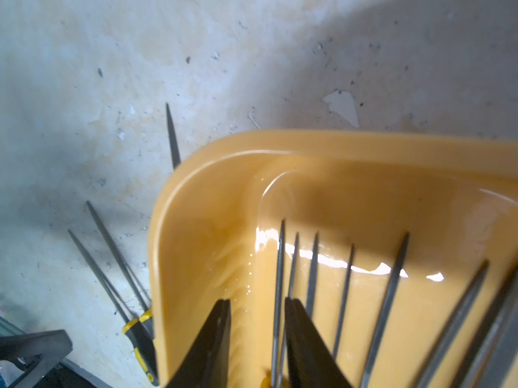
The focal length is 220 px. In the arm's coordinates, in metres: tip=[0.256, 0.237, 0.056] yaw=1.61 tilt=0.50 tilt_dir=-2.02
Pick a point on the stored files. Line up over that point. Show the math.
Stored files: at (388, 301)
Going straight down, the gripper lands at: (282, 260)
Error right in the image ≈ 0.056 m
Error up in the image ≈ -0.009 m
Image right, in the arm's axes = (cos(yaw), sin(yaw)) = (cos(1.61), sin(1.61)) = (-0.039, 0.999)
Image up, in the arm's axes = (-sin(yaw), cos(yaw)) = (-0.999, -0.039)
Move = error right · image right + error up · image up = 0.056 · (-0.039, 0.999) + (-0.009) · (-0.999, -0.039) = (0.007, 0.056) m
Goal = tip + move = (0.256, 0.237) + (0.007, 0.056) = (0.263, 0.293) m
Length of the move = √(0.007² + 0.056²) = 0.056 m
Already lined up (within 0.02 m)? 0.056 ≥ 0.02, so no
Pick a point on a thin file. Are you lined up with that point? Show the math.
Thin file: at (279, 267)
Going straight down, the gripper lands at: (282, 260)
Error right in the image ≈ -0.001 m
Error up in the image ≈ -0.005 m
Image right, in the arm's axes = (cos(yaw), sin(yaw)) = (cos(1.61), sin(1.61)) = (-0.039, 0.999)
Image up, in the arm's axes = (-sin(yaw), cos(yaw)) = (-0.999, -0.039)
Move = error right · image right + error up · image up = -0.001 · (-0.039, 0.999) + (-0.005) · (-0.999, -0.039) = (0.005, -0.001) m
Goal = tip + move = (0.256, 0.237) + (0.005, -0.001) = (0.261, 0.236) m
Length of the move = √(0.005² + (-0.001)²) = 0.005 m
Lined up (within 0.02 m)? 0.005 < 0.02, so yes
